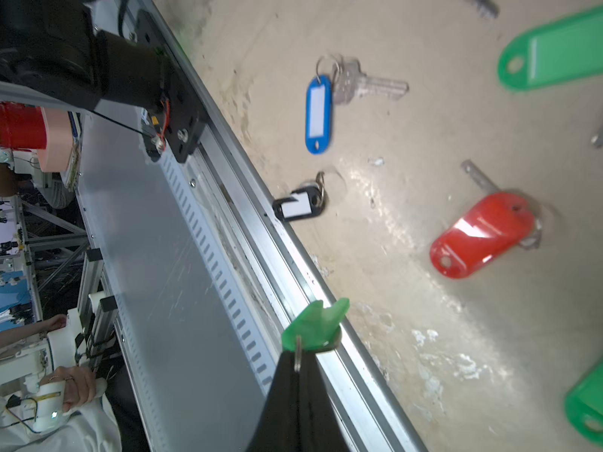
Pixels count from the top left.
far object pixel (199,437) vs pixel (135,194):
pixel (135,194)
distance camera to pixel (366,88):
15.5 cm
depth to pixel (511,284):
12.2 cm
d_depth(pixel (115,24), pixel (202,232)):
11.0 cm
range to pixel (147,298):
42.7 cm
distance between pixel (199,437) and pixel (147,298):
21.4 cm
